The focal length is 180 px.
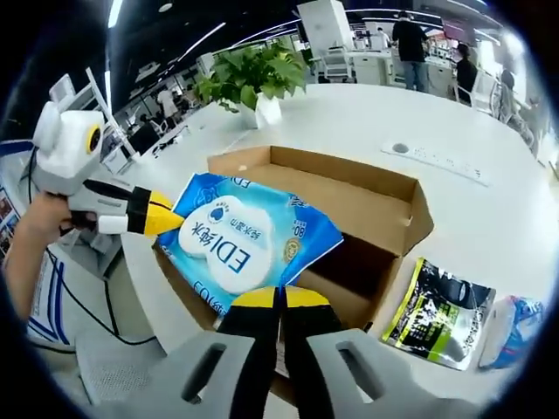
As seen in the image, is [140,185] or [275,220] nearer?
[275,220]

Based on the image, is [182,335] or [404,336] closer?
[404,336]

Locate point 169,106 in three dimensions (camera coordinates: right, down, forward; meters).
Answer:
(-3.199, -2.927, 4.081)

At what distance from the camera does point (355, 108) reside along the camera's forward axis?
1.727 ft

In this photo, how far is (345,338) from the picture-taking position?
5.4 cm

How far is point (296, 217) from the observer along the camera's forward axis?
5.44 inches

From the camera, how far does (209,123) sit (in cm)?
91.7

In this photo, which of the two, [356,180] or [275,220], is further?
[356,180]

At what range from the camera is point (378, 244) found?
0.472ft

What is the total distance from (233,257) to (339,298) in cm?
14.6

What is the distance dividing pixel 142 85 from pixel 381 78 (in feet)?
21.466

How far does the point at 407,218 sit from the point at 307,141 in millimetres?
335

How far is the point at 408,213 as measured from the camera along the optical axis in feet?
0.658

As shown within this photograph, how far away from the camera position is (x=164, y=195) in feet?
1.703

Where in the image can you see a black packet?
(439, 312)

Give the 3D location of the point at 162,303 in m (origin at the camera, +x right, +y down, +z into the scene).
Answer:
(-0.221, 0.183, 0.258)

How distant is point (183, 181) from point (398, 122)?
0.679 meters

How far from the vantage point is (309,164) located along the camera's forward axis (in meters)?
0.334
